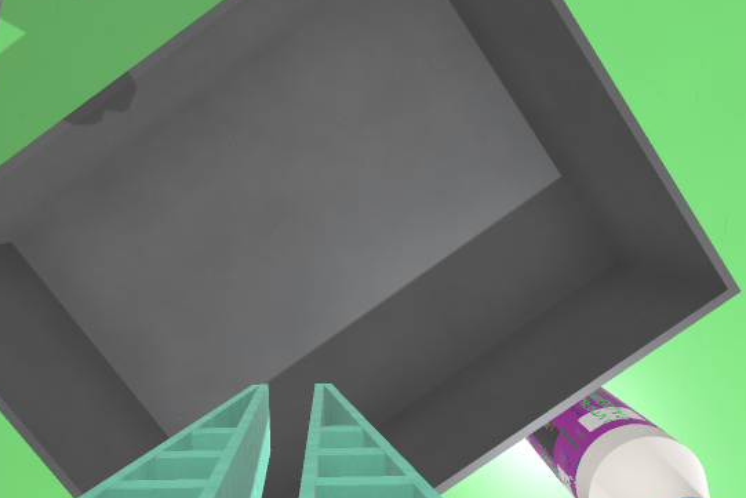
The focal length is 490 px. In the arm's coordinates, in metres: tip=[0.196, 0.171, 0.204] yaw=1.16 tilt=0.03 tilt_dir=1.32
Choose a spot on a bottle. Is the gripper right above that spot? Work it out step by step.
Bottle: pixel (639, 484)
Where the gripper would land: (311, 269)
Gap right in the image ≈ 0.149 m
Gap up in the image ≈ -0.088 m
Image right, in the arm's axes = (cos(yaw), sin(yaw)) = (cos(1.16), sin(1.16)) = (0.399, 0.917)
Image up, in the arm's axes = (-sin(yaw), cos(yaw)) = (-0.917, 0.399)
Move = gap right × image right + gap up × image up = 0.149 × (0.399, 0.917) + (-0.088) × (-0.917, 0.399) = (0.140, 0.102) m
Target = tip + move = (0.196, 0.171) + (0.140, 0.102) = (0.336, 0.273) m
Length of the move = √(0.140² + 0.102²) = 0.173 m
Lined up (within 0.02 m)? 0.173 ≥ 0.02, so no
